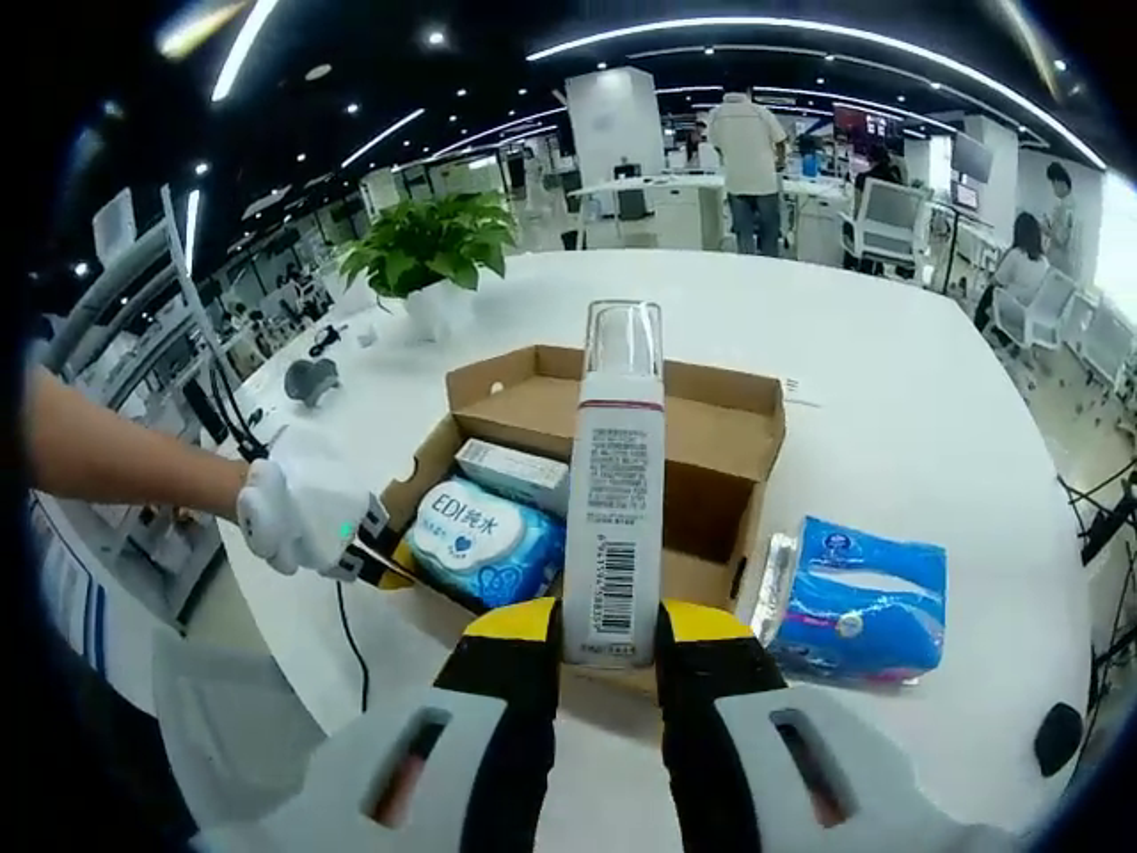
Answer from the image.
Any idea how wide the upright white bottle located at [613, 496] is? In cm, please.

2.6 centimetres wide.

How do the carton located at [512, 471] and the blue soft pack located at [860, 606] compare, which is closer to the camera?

The blue soft pack, it seems.

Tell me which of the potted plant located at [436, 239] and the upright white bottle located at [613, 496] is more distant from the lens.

It's the potted plant.

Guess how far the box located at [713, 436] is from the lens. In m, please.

Its depth is about 0.304 metres.

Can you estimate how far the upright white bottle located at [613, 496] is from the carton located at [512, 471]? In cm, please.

Around 22.4 centimetres.

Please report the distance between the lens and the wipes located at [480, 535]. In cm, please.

27.2 centimetres or so.

